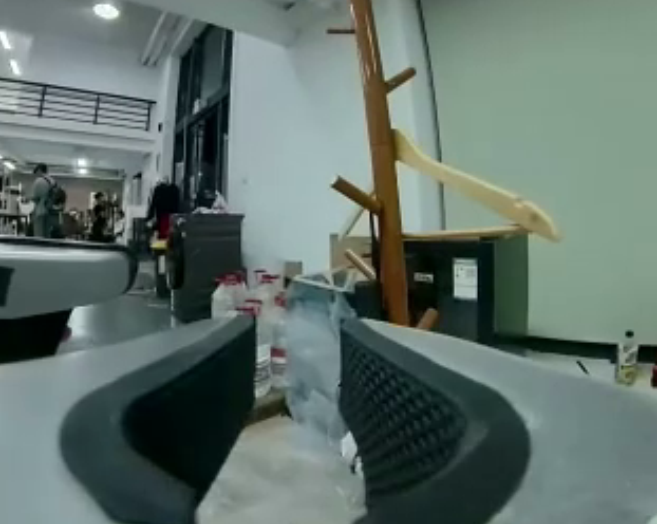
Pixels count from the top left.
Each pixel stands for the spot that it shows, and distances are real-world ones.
Please give distance of the spot at [334, 13] from the spot at [311, 252]. Answer: ~1.73 m
Determine whether the spot at [334, 13] is located at a distance greater than 1 m from the camera. Write 1 for yes and 0 for no. Answer: 1
Can you tell if the spot at [233, 178] is closer to the camera than the spot at [311, 252]? Write 1 for yes and 0 for no. Answer: 0
What's the length of the vector from the spot at [260, 189] to the spot at [216, 108]? Answer: About 2.05 m.
Based on this photo, what's the distance between the spot at [436, 252] and the spot at [233, 178]? Answer: roughly 2.68 m
